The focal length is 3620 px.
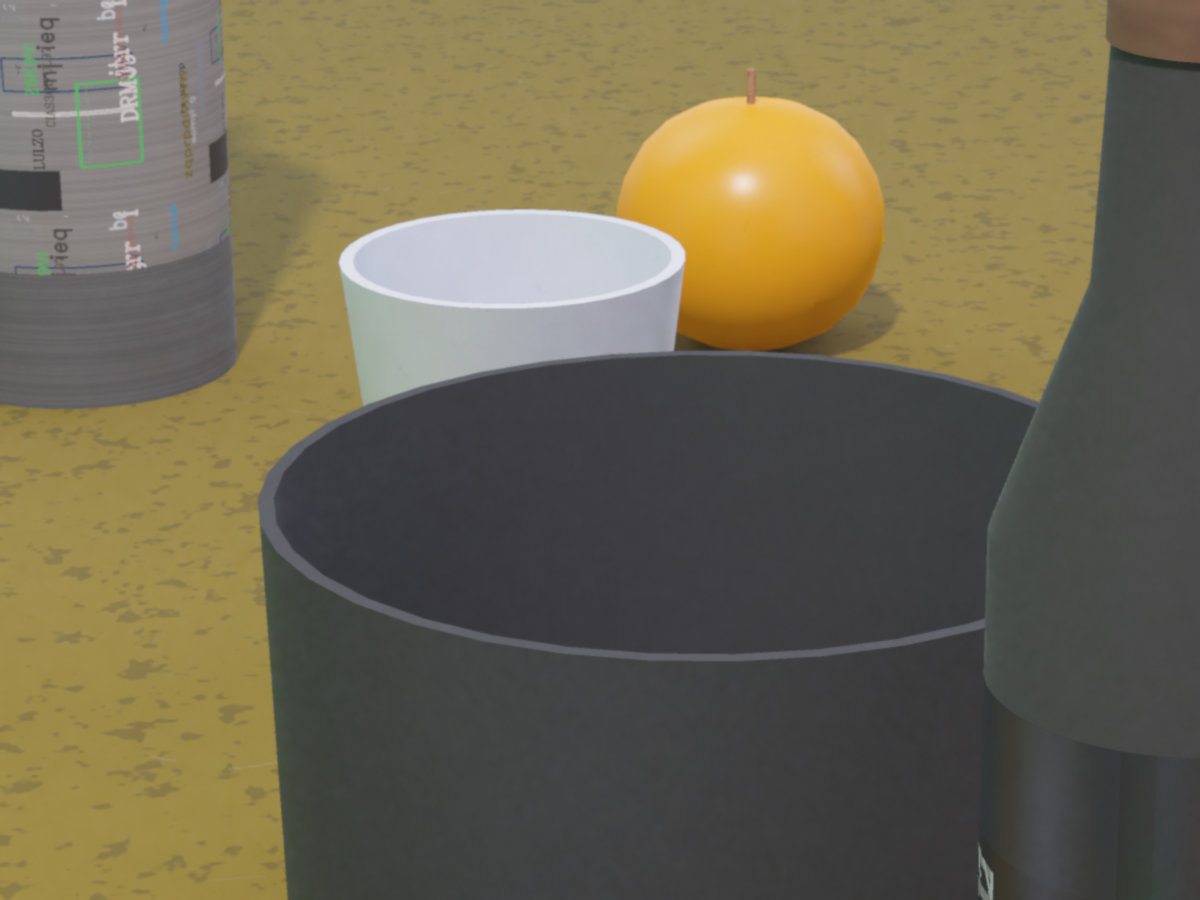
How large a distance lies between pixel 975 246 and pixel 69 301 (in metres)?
0.315

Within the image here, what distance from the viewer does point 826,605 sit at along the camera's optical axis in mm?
779

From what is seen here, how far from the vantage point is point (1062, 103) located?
1.356 meters

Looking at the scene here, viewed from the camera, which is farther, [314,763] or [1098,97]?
[1098,97]

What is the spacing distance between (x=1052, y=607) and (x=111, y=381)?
1.799 feet

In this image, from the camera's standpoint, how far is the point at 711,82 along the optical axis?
1.393 metres

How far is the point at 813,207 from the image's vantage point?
103.8cm

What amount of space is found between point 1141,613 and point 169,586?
0.428m

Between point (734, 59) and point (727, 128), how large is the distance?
387 mm

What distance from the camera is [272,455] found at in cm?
99.4

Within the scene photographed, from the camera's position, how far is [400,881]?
0.650m

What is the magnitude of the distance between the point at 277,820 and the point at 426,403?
0.099 meters

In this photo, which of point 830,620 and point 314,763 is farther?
point 830,620

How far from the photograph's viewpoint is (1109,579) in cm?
51.9

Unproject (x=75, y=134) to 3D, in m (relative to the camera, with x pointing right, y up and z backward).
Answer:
(-0.146, 0.088, -1.007)

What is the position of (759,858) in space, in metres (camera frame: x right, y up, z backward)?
(0.027, -0.070, -0.624)

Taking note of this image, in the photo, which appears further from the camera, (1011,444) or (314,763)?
(1011,444)

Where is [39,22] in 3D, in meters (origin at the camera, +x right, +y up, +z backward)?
(-0.154, 0.118, -0.996)

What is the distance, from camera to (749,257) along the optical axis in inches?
40.80

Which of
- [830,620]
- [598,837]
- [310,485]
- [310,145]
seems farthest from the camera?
[310,145]

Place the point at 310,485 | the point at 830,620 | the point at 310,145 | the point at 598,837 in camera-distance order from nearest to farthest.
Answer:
the point at 598,837
the point at 310,485
the point at 830,620
the point at 310,145

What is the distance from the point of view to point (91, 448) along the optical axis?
1001mm

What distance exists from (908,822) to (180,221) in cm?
45.6
